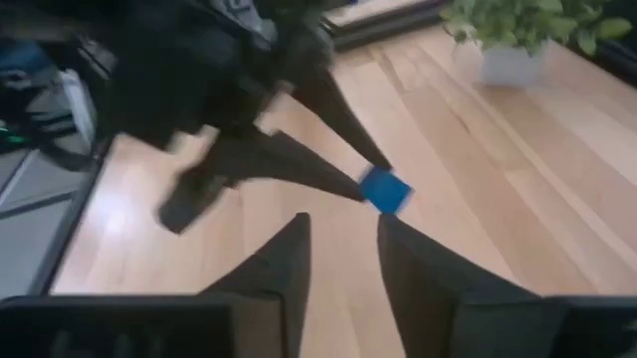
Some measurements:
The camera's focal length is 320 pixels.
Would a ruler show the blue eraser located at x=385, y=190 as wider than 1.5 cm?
yes

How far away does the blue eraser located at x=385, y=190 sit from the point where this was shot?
roughly 0.177 m

